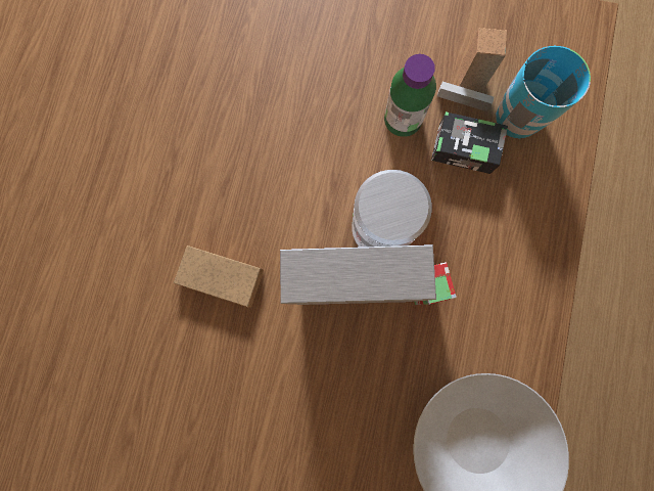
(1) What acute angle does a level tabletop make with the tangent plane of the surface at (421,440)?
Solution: 48°
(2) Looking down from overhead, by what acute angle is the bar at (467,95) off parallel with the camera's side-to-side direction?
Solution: 19°
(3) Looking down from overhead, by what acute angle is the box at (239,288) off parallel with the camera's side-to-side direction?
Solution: 17°
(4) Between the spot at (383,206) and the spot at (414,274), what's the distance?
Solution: 3.6 inches
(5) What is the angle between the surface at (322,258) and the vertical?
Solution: 90°
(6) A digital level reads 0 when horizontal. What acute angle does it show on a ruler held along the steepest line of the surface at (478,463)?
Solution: 0°
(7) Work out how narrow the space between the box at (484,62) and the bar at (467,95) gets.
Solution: 0.3 inches
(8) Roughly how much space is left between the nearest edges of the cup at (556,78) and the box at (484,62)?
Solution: 0.8 inches
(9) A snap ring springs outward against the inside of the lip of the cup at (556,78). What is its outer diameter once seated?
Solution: 2.6 inches
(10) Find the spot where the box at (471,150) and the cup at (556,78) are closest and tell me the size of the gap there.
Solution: 0.2 inches
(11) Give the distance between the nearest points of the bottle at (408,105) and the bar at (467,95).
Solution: 1.1 inches
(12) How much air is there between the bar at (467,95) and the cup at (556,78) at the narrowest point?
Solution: 0.3 inches
